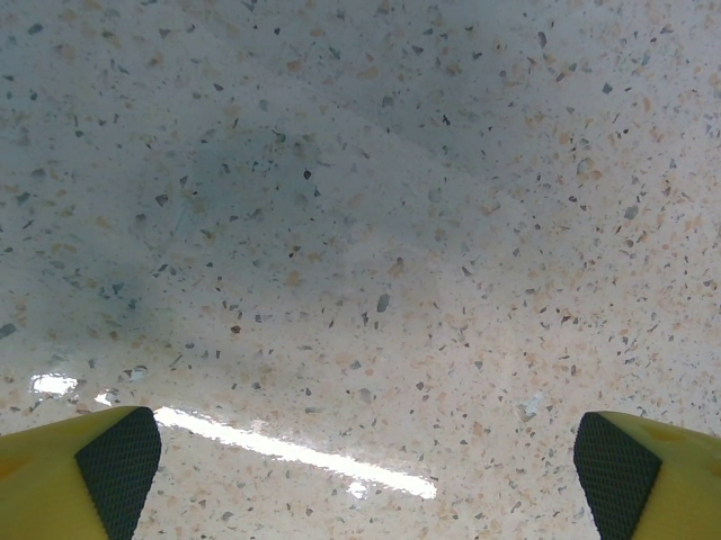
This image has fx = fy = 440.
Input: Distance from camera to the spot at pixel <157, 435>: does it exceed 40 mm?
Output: yes
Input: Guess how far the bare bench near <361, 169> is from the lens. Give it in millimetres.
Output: 118 mm
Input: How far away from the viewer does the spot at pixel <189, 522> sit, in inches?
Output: 5.0 in
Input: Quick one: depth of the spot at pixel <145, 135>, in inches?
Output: 4.1 in
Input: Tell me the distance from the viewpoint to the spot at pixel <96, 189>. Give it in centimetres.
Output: 10.5 cm
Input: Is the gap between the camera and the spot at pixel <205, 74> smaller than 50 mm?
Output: no
